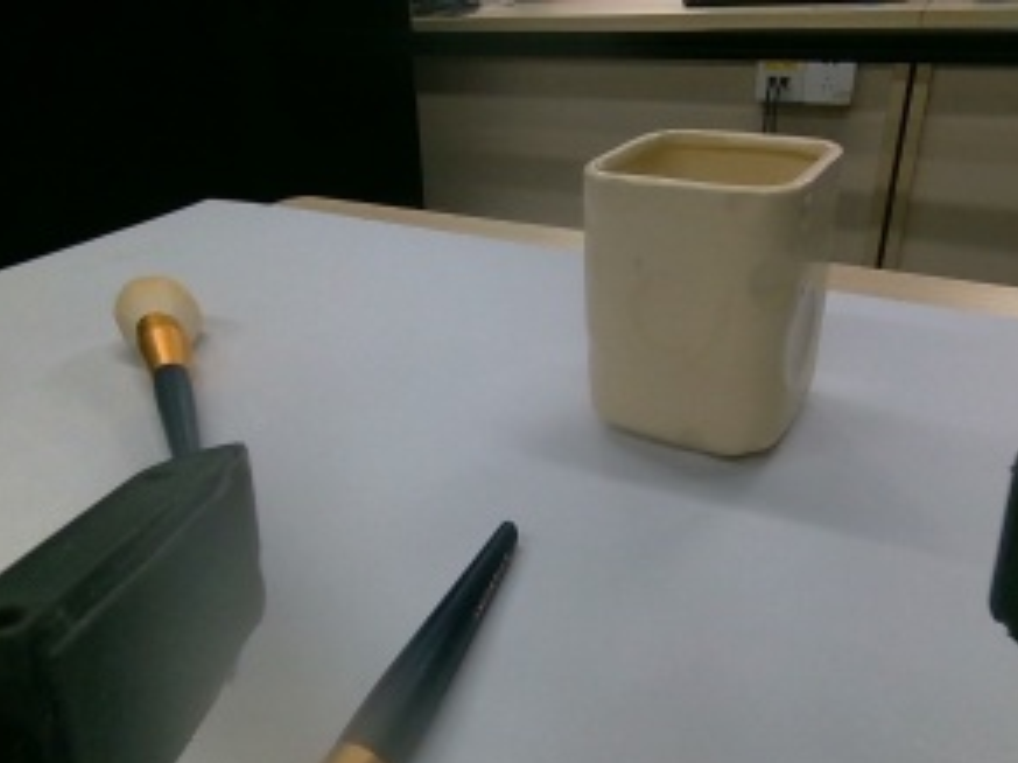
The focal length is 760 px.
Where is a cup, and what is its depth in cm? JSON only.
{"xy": [708, 201], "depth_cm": 24.9}
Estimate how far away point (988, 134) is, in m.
1.287
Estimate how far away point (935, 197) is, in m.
1.374
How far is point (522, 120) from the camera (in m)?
1.653
